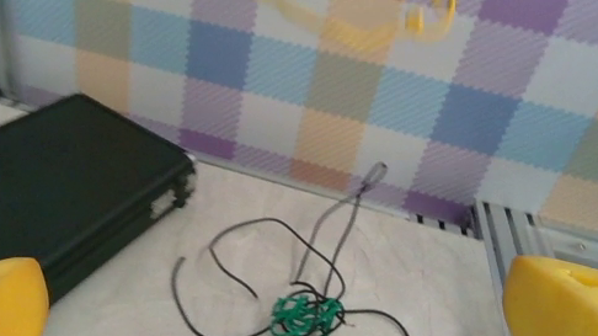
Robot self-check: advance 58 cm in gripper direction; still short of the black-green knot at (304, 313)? no
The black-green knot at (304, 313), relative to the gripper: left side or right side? right
